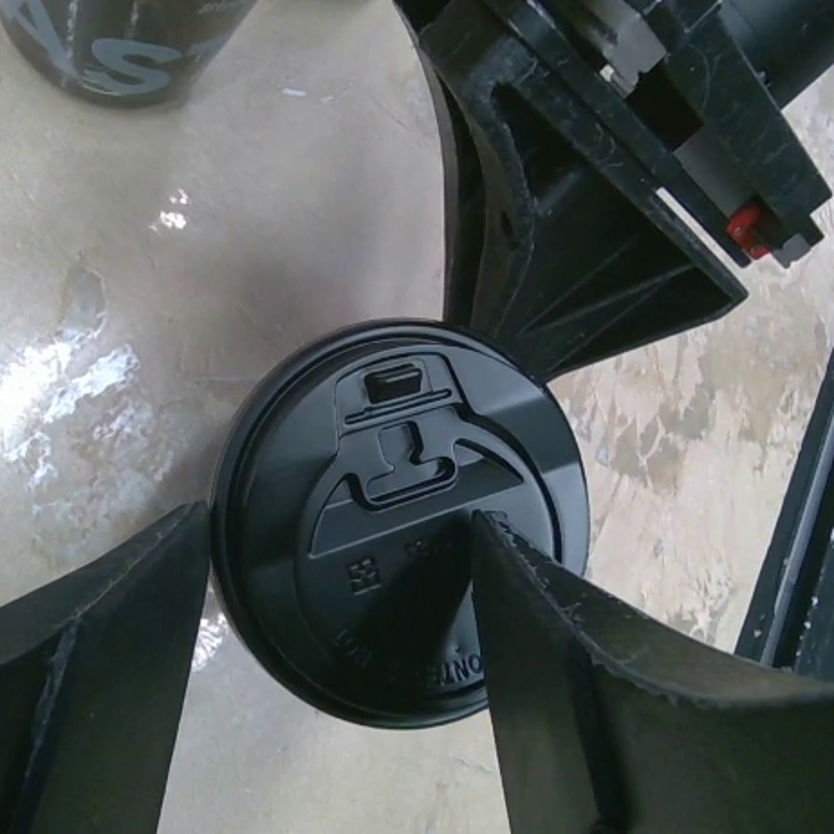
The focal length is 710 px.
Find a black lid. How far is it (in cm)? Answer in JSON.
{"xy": [394, 428], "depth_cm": 15.4}
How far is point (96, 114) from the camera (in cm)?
23.0
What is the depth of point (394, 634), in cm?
15.1
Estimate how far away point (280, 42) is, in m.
0.266
